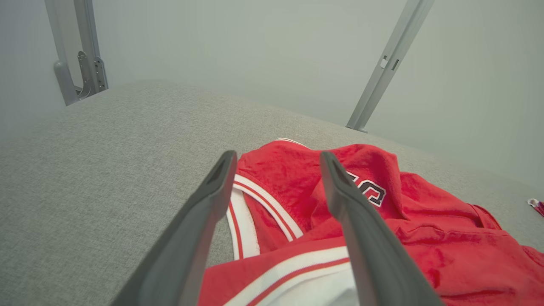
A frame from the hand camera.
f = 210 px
I want the one farther from the camera, pixel (108, 103) or pixel (143, 48).
A: pixel (108, 103)
B: pixel (143, 48)
B
Which is farther away in this picture, pixel (490, 36) or pixel (460, 191)?
A: pixel (460, 191)
B: pixel (490, 36)
B
Pixel (490, 36) from pixel (460, 191), distance?
A: 23 inches
B: 15 inches
C: 34 inches
D: 10 inches
A
Camera-to-pixel (117, 122) range?
A: 21 inches
B: 11 inches
C: 39 inches
D: 6 inches
B
Any idea how far pixel (117, 122) is from pixel (148, 194)?
A: 13 inches
B: 9 inches
C: 6 inches
C
